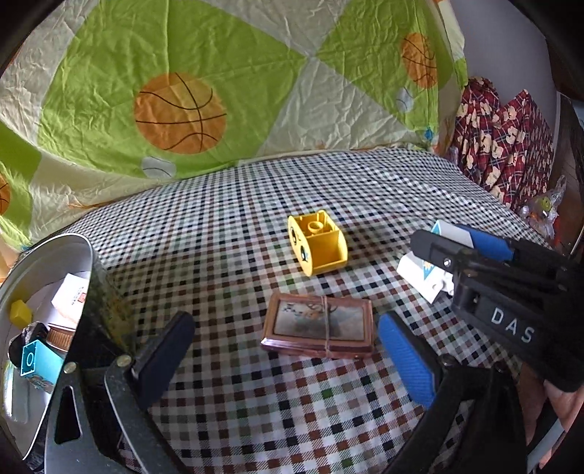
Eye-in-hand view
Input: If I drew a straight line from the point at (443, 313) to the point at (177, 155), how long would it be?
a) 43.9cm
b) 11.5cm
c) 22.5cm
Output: a
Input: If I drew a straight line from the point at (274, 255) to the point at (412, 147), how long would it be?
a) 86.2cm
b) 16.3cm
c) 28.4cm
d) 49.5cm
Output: d
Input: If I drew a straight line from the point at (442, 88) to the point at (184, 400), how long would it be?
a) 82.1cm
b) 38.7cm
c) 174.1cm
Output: a
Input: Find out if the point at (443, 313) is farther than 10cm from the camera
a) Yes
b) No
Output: a
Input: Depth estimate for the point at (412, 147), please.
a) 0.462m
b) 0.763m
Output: a
